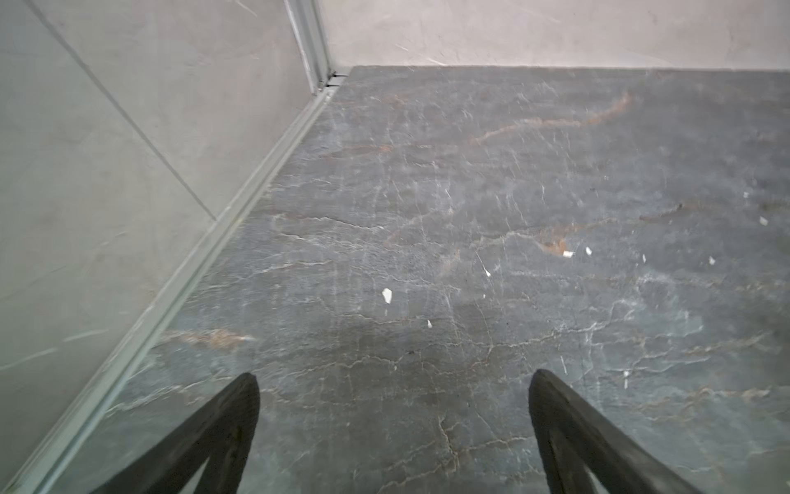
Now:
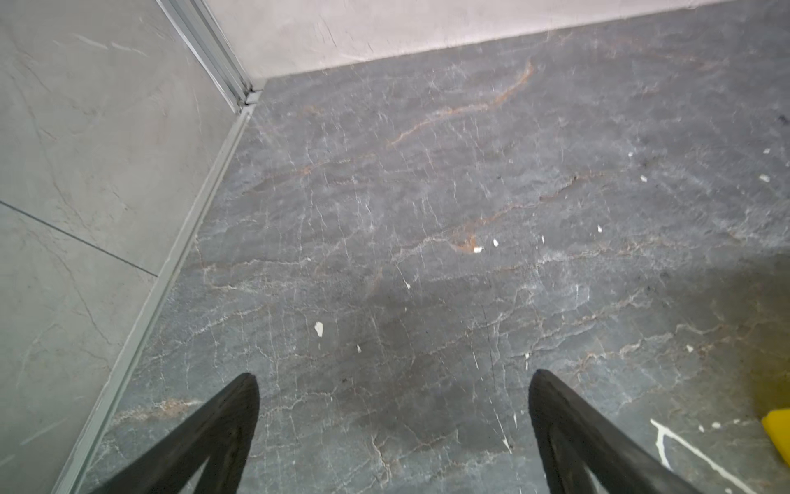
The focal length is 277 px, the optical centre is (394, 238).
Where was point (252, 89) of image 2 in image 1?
[335, 74]
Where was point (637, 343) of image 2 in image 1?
[766, 390]
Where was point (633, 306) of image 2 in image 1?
[758, 348]
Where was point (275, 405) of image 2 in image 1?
[333, 360]
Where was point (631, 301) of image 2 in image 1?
[755, 343]
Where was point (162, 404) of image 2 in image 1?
[214, 332]
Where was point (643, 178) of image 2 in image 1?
[763, 220]
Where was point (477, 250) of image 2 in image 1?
[567, 254]
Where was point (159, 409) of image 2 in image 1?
[209, 336]
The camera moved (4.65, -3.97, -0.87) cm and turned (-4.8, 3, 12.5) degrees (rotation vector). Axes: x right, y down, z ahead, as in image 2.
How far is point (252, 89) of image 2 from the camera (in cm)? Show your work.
In image 1: (335, 74)
Lens distortion: small, but non-square pixels can throw off triangulation
Depth: about 42.2 cm
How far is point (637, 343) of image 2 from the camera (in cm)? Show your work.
In image 1: (766, 390)
Lens distortion: small, but non-square pixels can throw off triangulation
Depth: about 16.1 cm
